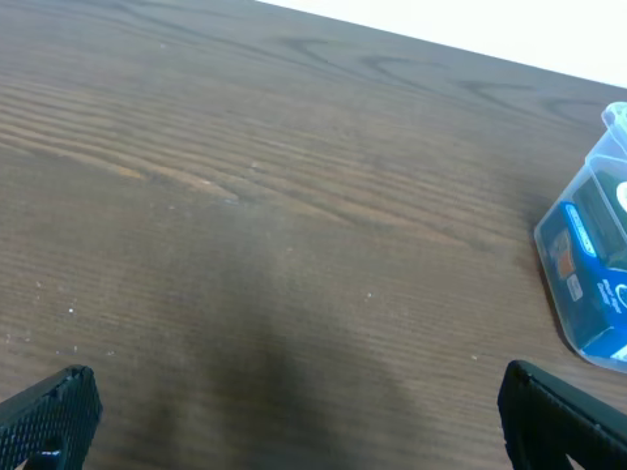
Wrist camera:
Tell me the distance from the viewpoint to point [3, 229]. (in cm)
Looks like 22.3 cm.

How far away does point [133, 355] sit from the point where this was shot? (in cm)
19.4 cm, roughly.

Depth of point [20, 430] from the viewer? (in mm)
About 72 mm.

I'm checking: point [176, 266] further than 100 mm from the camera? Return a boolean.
True

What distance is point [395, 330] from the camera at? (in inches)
9.3 in, roughly.

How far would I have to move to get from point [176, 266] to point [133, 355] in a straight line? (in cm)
Estimated: 5.5 cm.

